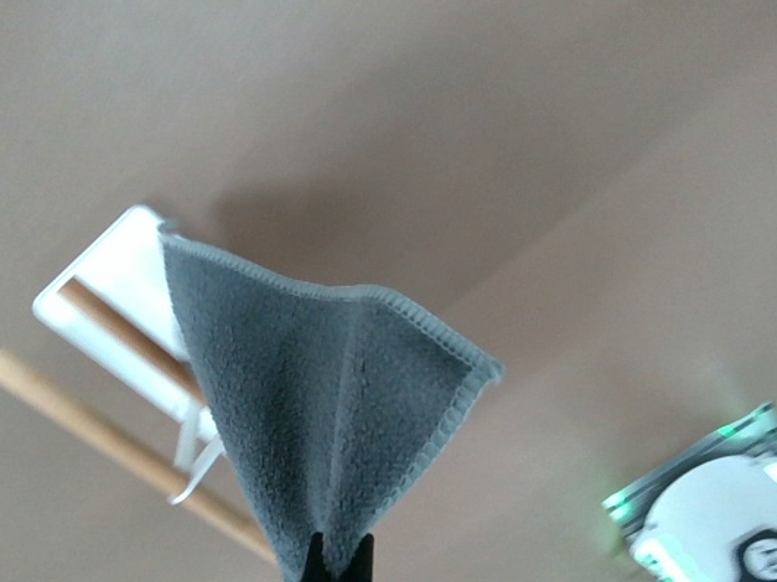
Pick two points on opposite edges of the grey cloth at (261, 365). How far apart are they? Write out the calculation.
Actual span ≈ 9.6 cm
Edge pixels: (171, 291), (409, 486)
Span in pixels = √((409 - 171)² + (486 - 291)²) = 308 px
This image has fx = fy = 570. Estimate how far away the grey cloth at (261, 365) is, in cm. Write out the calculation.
Depth = focal length · actual span / span in pixels = 570 · 9.6 / 308 = 17.8 cm
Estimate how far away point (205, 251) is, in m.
0.183
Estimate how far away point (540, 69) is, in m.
0.380
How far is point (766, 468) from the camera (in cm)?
56.7
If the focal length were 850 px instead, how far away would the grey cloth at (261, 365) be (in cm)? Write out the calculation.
Depth = focal length · actual span / span in pixels = 850 · 9.6 / 308 = 26.5 cm
